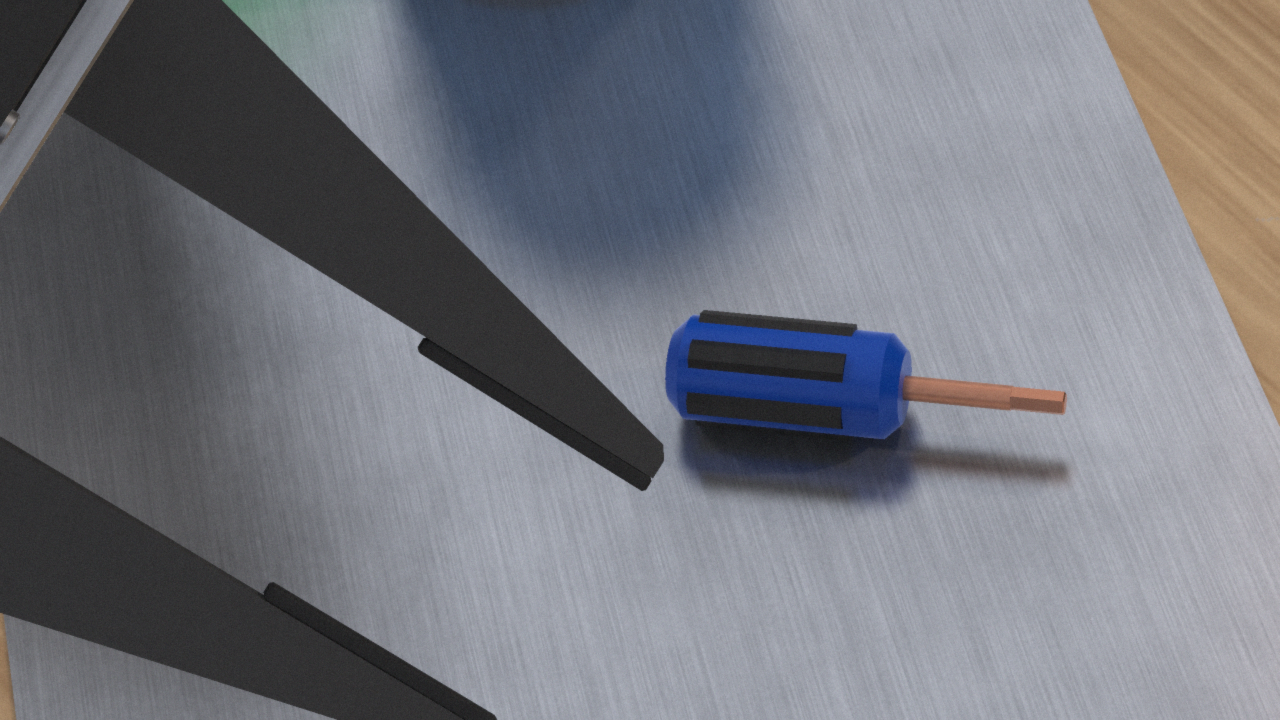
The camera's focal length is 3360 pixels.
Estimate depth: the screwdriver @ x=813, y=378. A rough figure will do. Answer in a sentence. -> The camera is 62 cm from the screwdriver @ x=813, y=378.
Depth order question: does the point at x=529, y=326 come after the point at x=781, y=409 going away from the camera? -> No.
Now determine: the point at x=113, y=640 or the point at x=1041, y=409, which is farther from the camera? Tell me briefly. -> The point at x=1041, y=409.
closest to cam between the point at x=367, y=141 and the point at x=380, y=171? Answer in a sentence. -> The closer one is the point at x=380, y=171.
